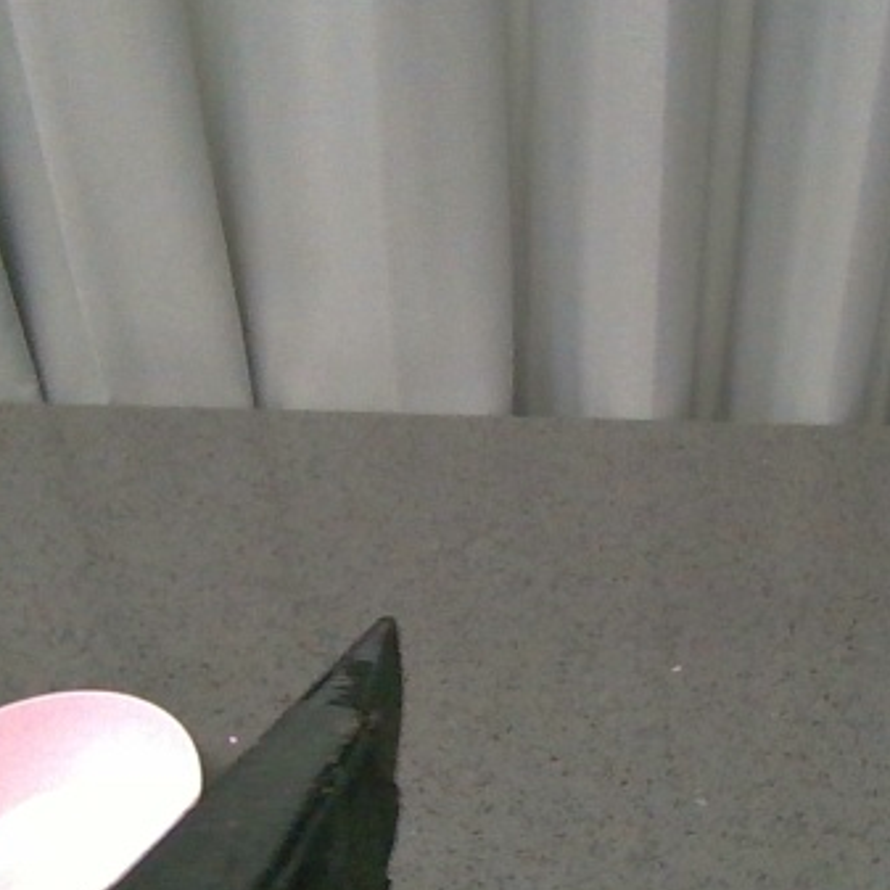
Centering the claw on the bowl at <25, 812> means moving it 22.3 cm to the left and 27.7 cm down.
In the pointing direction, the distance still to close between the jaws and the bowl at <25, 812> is 20.2 cm.
